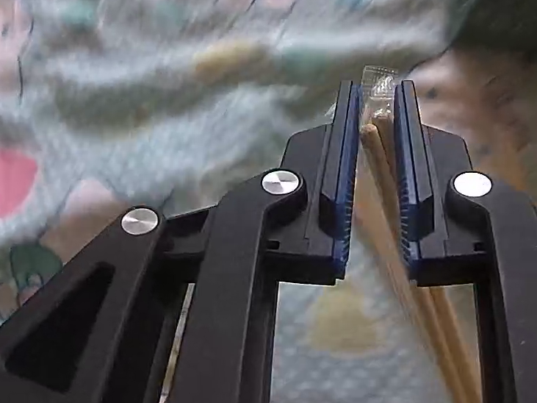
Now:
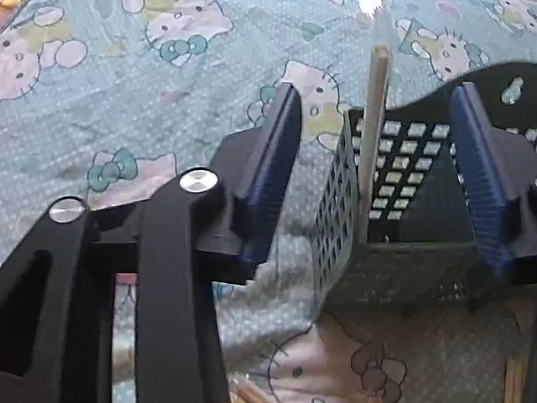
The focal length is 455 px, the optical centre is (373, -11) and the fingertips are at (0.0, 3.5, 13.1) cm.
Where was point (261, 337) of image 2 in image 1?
[400, 49]
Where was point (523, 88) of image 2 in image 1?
out of view
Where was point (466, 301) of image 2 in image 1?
out of view
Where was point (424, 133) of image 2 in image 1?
out of view
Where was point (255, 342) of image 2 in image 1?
[393, 54]
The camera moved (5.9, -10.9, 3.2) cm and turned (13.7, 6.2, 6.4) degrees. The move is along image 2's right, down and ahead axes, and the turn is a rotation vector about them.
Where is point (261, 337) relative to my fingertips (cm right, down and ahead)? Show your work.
Same point in image 1: (400, 49)
Lens distortion: too large to triangulate
Depth ≈ 19.6 cm
Right of the camera ≈ -6.4 cm
Down from the camera ≈ 19.8 cm
From the fingertips = (right, down, depth) − fingertips = (-6.4, 19.8, 19.6) − (0.0, 3.5, 13.1) = (-6.4, 16.3, 6.5) cm
Would the fingertips close on that exact spot? no
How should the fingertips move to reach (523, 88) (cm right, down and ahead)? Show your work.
Same point in image 1: out of view, so can't triangulate
Depth ≈ 23.6 cm
Right of the camera ≈ 8.2 cm
Down from the camera ≈ 5.5 cm
From the fingertips = (right, down, depth) − fingertips = (8.2, 5.5, 23.6) − (0.0, 3.5, 13.1) = (8.2, 2.0, 10.5) cm
Would the fingertips close on that exact spot? no
